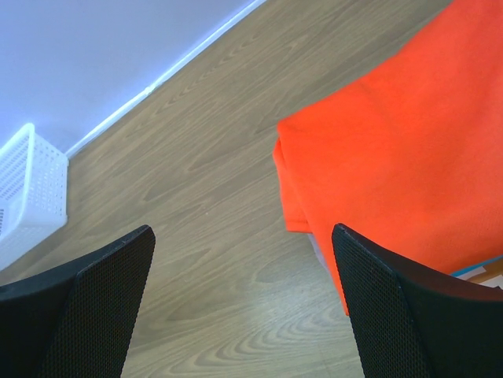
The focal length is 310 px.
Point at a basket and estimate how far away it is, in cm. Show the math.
Position in the image: (34, 168)
Opposite edges: (34, 126), (34, 246)
Size in pixels = 246 - 126 = 120 px
Physical size ≈ 26.6 cm
Distance = focal length × physical size / size in pixels = 310 × 26.6 / 120 = 68.7 cm
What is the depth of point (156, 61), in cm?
62.3
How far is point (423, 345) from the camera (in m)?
0.070
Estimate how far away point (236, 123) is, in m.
0.487
